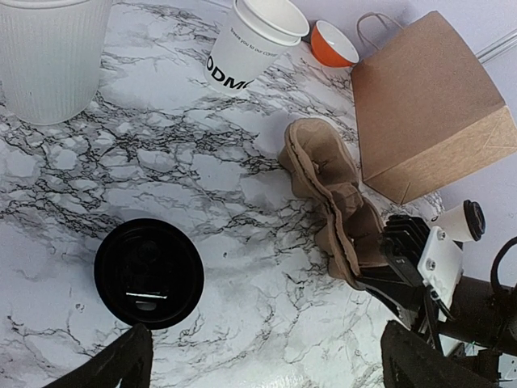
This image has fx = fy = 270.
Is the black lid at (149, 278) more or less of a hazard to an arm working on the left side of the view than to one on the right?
More.
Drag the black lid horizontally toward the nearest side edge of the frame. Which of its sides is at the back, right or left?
Right.
